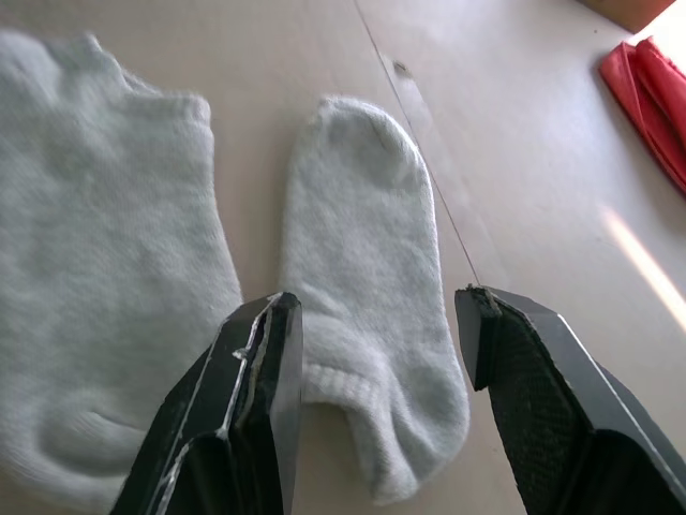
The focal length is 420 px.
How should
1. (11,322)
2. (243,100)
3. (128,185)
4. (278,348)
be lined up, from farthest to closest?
1. (243,100)
2. (128,185)
3. (11,322)
4. (278,348)

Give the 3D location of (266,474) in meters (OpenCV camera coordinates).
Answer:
(-0.012, 0.033, 0.062)

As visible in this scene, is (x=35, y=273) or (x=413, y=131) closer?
(x=35, y=273)

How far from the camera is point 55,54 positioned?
0.552 feet

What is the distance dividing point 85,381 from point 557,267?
21.5cm

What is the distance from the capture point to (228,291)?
5.91 inches

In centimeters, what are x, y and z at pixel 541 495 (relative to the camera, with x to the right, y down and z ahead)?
(3.2, 3.8, 6.7)

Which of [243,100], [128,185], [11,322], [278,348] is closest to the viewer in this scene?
[278,348]

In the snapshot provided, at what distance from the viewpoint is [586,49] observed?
34.3 cm

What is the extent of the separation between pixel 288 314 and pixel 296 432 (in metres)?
0.022

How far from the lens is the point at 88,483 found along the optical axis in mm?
113

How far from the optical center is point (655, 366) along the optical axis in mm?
213

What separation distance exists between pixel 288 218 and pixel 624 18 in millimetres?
415

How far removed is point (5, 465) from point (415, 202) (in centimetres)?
16.7

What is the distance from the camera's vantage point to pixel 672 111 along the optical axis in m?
0.321

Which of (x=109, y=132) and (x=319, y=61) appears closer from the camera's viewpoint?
(x=109, y=132)

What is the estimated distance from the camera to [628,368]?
20.6cm

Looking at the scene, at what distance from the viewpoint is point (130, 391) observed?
0.126m

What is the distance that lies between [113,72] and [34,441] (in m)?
0.143

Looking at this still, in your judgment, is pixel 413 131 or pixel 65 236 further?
pixel 413 131

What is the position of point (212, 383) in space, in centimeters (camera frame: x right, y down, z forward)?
(-2.0, 1.9, 6.4)

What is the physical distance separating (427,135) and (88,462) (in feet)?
0.665

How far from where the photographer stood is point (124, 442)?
119mm
